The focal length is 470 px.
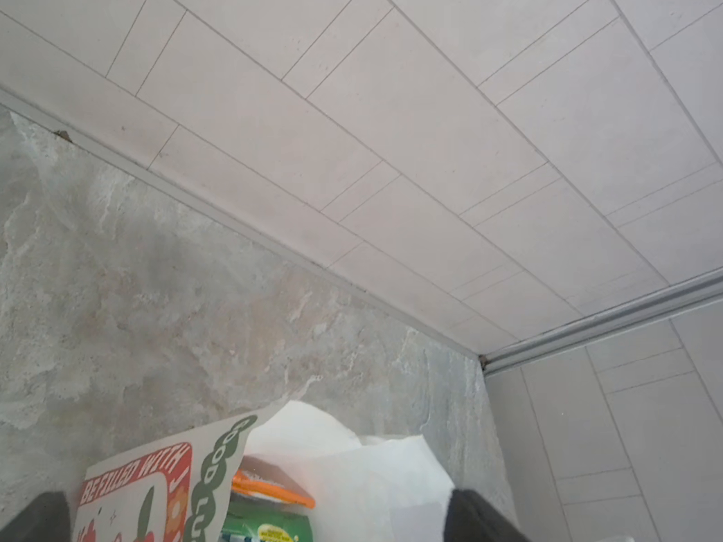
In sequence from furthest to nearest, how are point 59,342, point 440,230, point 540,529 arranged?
point 540,529 > point 440,230 > point 59,342

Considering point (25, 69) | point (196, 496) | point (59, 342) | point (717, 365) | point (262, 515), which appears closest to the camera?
point (196, 496)

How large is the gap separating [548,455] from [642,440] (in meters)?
0.148

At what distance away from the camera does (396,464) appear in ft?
1.049

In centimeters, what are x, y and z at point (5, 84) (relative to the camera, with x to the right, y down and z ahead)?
(-40.5, -19.9, 44.7)

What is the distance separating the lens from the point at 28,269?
38.6 cm

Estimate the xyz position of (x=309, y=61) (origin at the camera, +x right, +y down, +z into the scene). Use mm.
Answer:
(-59, -212, 496)

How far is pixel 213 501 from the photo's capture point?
204 mm

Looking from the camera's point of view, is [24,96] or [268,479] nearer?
[268,479]

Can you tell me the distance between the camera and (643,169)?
68.6cm

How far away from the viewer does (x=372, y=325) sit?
782 millimetres

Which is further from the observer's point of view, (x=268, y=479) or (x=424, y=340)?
(x=424, y=340)

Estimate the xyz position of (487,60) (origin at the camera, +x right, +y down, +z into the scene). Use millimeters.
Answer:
(127, -211, 527)

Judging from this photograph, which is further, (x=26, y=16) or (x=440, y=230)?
(x=440, y=230)

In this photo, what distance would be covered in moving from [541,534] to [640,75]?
0.711 m

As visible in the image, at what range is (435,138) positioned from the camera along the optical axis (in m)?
0.603

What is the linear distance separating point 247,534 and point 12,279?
0.968ft

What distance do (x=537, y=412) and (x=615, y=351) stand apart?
17.1 cm

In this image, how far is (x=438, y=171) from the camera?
64.9 centimetres

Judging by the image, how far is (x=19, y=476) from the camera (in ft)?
1.065

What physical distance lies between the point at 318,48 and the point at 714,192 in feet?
1.870

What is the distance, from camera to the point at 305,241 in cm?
72.9

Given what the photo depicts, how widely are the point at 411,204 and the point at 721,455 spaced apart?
565mm
